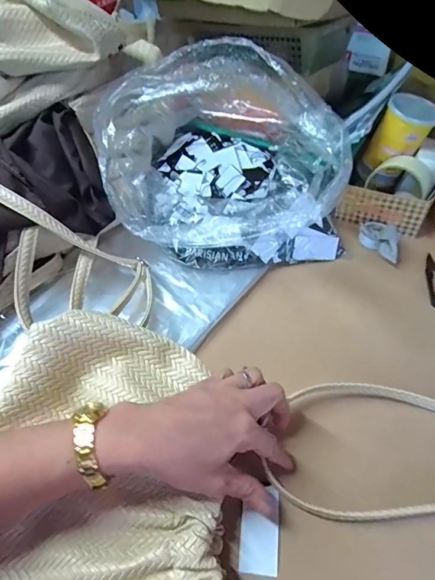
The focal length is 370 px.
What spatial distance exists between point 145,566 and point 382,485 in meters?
0.210

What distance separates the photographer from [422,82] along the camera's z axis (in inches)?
24.69

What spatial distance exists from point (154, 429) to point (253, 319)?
221 mm

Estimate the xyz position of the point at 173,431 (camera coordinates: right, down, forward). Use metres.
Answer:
(-0.032, 0.102, 0.269)

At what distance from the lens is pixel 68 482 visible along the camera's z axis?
260 millimetres

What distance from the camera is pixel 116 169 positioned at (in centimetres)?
44.9

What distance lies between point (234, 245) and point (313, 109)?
7.15 inches

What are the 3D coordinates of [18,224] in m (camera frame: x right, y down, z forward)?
(-0.239, -0.079, 0.445)

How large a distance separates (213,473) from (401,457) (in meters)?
0.189

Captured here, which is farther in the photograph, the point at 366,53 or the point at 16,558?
the point at 366,53

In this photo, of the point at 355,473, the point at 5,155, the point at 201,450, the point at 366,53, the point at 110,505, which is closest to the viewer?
the point at 201,450

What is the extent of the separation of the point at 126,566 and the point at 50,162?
431 millimetres

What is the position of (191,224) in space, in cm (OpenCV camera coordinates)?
(-3.5, -8.8, 50.2)

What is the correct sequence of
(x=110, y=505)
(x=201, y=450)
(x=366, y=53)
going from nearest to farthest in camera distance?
(x=201, y=450), (x=110, y=505), (x=366, y=53)

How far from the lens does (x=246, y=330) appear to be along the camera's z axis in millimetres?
458

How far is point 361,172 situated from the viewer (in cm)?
59.4

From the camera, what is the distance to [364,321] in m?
0.468

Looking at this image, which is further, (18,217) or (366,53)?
(366,53)

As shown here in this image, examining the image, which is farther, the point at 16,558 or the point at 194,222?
the point at 194,222

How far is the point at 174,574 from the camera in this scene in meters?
0.269

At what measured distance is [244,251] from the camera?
1.615 feet

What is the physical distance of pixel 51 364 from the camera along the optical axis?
1.161 feet

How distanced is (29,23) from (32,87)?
0.076m
